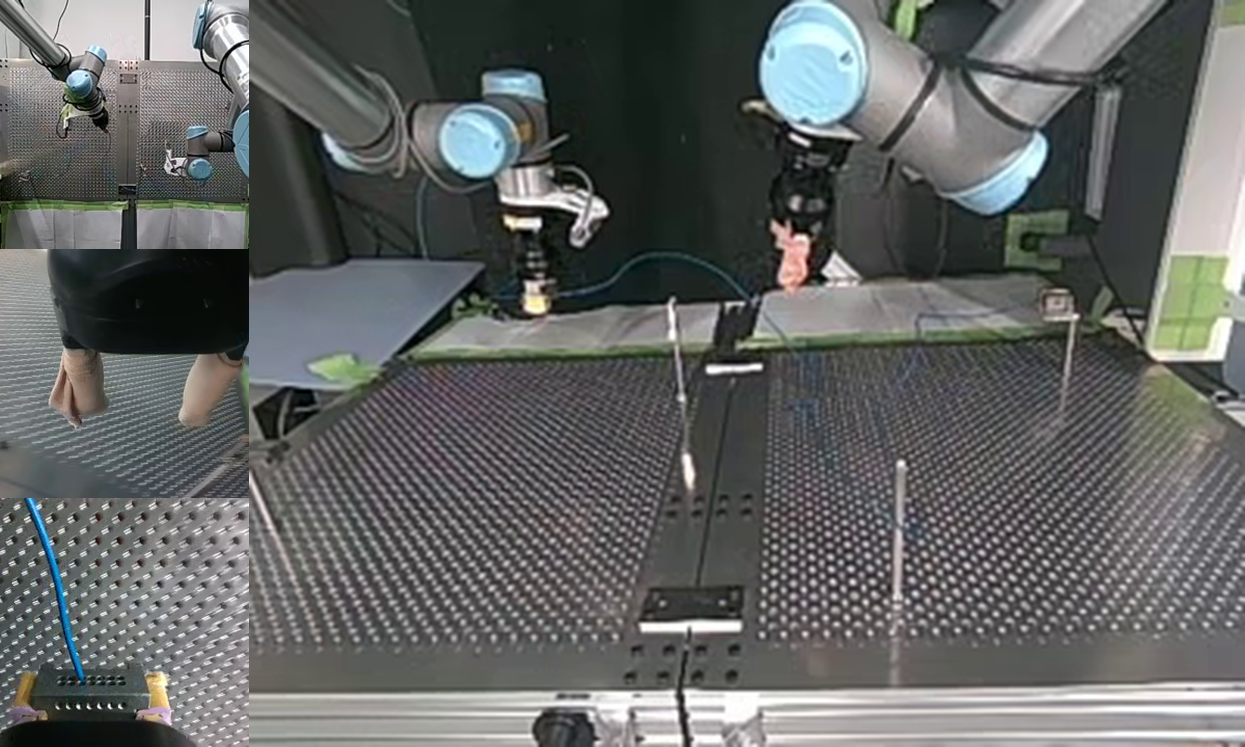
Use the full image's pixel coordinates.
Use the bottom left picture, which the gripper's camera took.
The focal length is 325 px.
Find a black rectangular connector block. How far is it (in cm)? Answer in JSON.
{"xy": [90, 685], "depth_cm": 10.7}
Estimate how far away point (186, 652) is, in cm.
33.5
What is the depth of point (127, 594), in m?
0.318
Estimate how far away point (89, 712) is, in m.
0.106
